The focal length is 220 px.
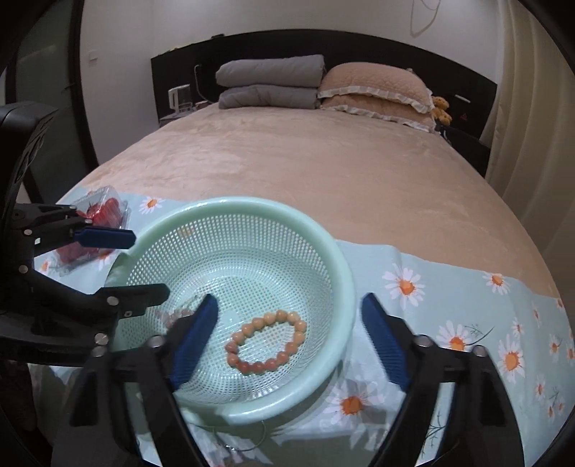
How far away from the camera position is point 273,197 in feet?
1.199

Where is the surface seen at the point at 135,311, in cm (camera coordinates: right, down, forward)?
(-9.3, 4.4, 10.7)

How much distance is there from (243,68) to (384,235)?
1.268m

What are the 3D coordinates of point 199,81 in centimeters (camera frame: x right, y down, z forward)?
(-75.4, -135.9, 143.2)

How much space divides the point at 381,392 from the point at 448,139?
56.08 inches

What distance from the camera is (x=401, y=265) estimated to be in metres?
0.254

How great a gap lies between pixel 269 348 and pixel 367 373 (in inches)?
3.72

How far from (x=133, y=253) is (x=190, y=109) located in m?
1.747

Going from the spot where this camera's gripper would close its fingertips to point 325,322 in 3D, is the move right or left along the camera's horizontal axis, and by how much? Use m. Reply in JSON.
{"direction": "right", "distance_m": 0.028}

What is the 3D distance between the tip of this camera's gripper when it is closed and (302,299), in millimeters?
96

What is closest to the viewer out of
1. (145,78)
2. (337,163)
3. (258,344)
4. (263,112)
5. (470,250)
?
(258,344)

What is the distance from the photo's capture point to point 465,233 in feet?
1.008

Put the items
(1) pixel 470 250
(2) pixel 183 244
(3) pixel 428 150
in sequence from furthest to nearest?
(3) pixel 428 150, (1) pixel 470 250, (2) pixel 183 244

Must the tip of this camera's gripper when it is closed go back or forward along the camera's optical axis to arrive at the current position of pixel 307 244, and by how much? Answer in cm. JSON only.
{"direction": "forward", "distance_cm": 7.6}

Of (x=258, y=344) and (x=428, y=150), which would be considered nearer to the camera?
(x=258, y=344)

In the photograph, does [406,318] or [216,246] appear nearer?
[406,318]

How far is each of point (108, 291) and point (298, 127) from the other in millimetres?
772

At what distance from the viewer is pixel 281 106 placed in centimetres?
111.7

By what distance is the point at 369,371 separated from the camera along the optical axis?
0.549 ft

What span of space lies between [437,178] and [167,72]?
2.268 meters

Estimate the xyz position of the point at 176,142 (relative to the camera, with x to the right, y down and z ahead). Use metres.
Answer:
(-0.385, -0.336, 0.650)

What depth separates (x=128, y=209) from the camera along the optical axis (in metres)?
0.340

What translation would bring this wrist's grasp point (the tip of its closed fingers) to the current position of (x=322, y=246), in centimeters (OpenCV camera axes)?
(2.9, -3.0, 5.8)

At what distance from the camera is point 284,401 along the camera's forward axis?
0.318ft

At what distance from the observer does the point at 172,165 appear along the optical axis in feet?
1.601

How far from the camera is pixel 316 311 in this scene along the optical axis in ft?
0.624

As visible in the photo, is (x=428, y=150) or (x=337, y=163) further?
(x=428, y=150)
